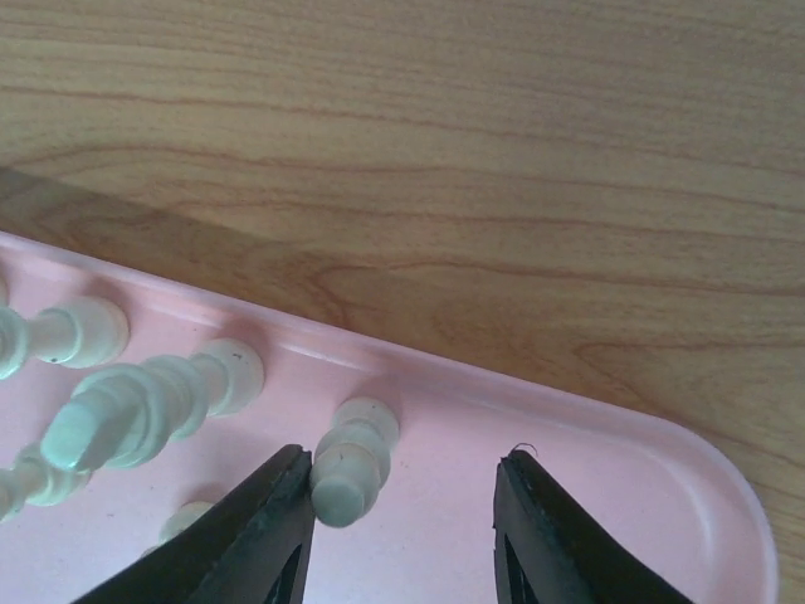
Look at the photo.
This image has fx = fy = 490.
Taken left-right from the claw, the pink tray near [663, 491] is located 6 cm to the right.
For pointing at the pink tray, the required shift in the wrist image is down.
